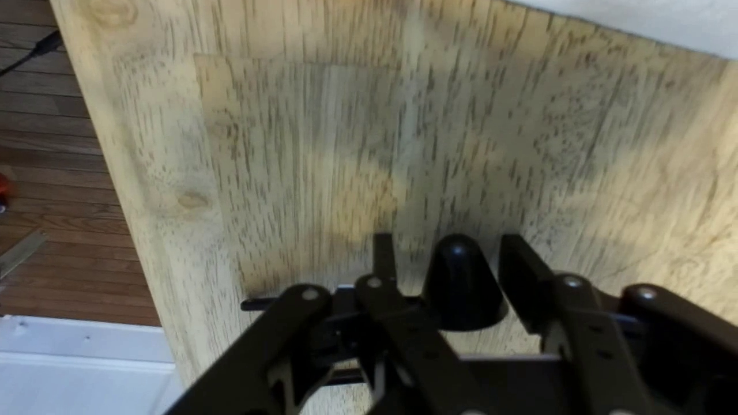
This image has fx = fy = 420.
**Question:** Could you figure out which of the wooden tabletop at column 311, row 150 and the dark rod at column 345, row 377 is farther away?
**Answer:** I think the dark rod.

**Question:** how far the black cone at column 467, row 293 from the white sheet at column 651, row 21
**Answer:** Looks like 101 mm.

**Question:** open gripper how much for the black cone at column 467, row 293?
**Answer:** Close to 29 mm.

